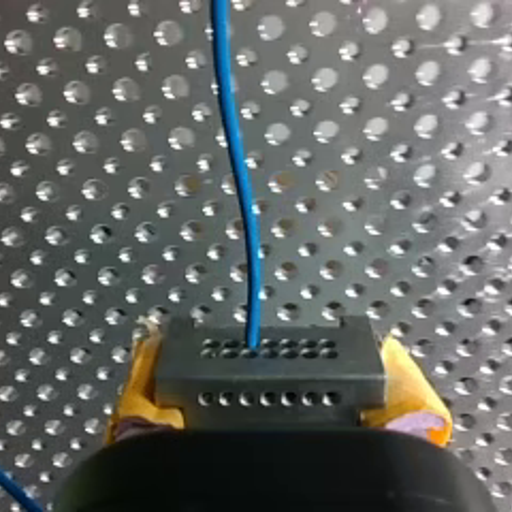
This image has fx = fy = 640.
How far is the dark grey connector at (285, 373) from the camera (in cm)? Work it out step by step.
Actual span ≈ 4.1 cm
Edges: (154, 376), (382, 371)
Span in pixels = √((382 - 154)² + (376 - 371)²) = 228 px
Depth = focal length · actual span / span in pixels = 640 · 4.1 / 228 = 11.5 cm
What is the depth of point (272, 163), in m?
0.267
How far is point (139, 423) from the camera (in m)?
0.115
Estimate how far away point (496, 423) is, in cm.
30.8
